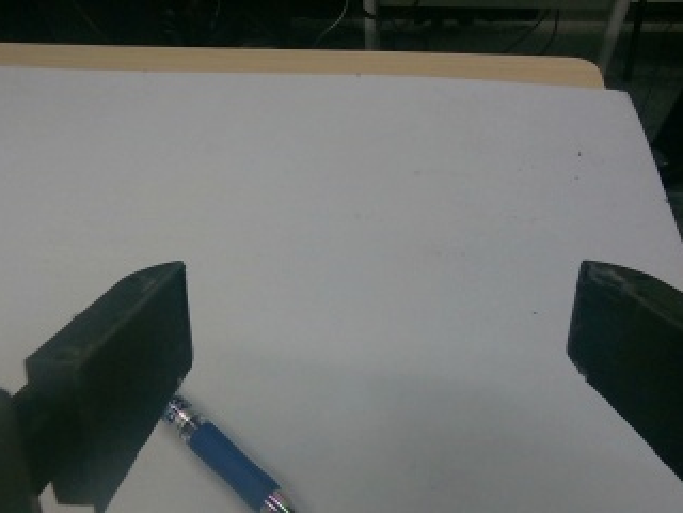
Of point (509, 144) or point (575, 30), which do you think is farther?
point (575, 30)

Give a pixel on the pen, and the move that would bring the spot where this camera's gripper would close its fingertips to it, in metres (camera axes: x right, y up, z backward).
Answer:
(227, 460), offset (-0.049, -0.067, -0.054)

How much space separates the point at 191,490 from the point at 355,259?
127 millimetres

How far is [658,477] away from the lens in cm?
16.1

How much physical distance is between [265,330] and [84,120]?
0.879ft

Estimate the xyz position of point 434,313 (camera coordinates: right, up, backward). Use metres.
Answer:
(0.043, -0.026, -0.214)

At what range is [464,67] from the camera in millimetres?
415

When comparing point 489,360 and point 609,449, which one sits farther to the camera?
point 489,360

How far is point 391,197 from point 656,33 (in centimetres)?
204.0

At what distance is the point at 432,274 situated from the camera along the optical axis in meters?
0.230

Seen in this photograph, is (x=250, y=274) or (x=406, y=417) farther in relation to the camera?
(x=250, y=274)

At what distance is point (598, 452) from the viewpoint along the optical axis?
0.168 meters

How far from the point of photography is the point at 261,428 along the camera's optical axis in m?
0.183

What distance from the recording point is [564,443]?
171 millimetres

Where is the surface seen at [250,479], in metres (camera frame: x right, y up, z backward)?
(-0.032, -0.078, -0.161)

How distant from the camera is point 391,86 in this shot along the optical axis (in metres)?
0.360

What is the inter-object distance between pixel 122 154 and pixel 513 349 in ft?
0.934

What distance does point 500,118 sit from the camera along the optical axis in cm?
31.8
